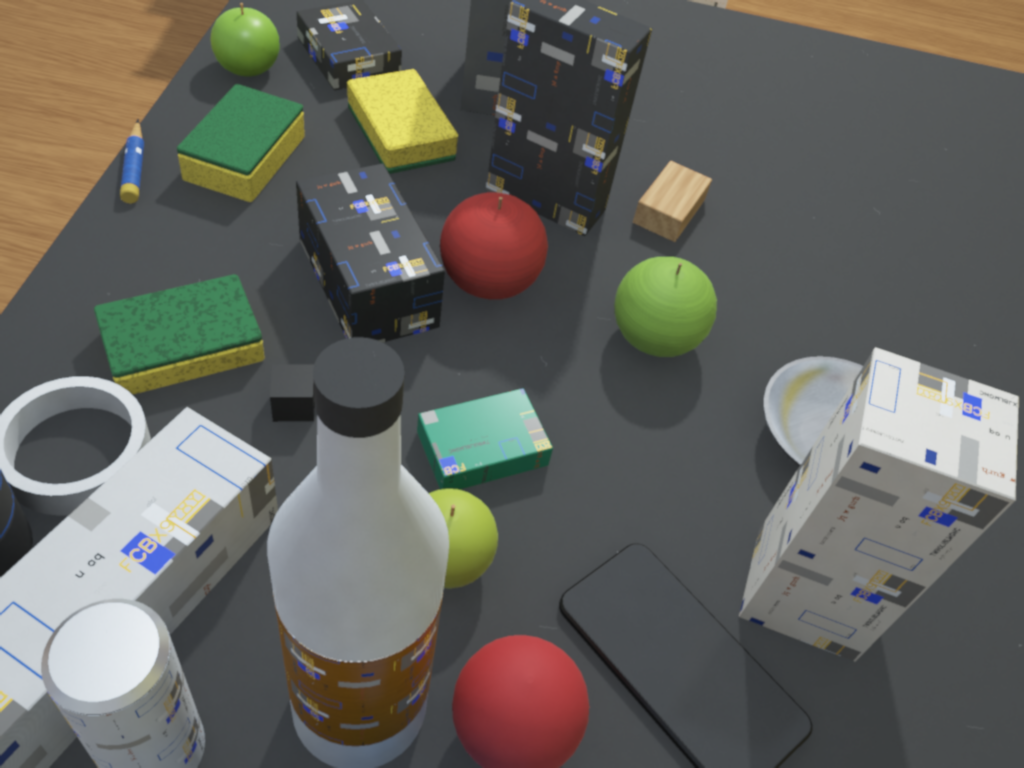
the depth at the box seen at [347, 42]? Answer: 0.905 m.
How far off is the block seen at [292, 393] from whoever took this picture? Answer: 0.652 m.
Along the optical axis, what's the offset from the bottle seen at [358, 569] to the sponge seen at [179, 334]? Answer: 0.295 m.
